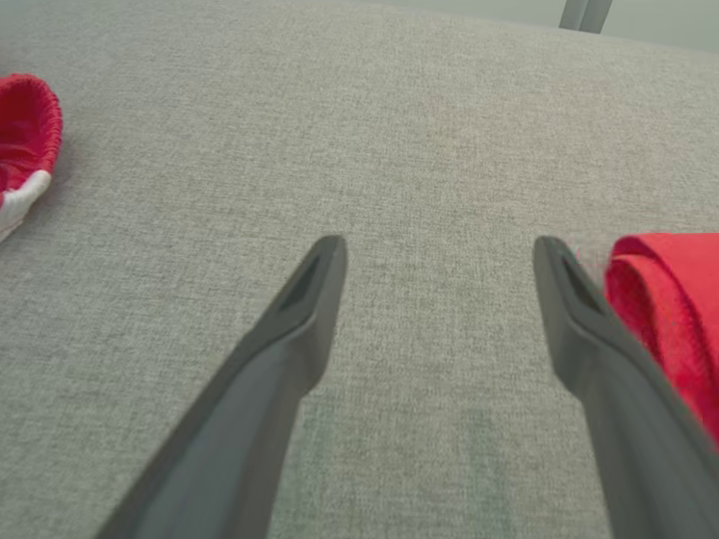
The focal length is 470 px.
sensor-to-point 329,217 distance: 19cm.
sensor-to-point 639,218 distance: 19cm.
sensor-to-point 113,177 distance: 20cm.
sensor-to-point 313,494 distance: 13cm.
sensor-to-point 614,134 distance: 23cm.
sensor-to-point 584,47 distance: 30cm.
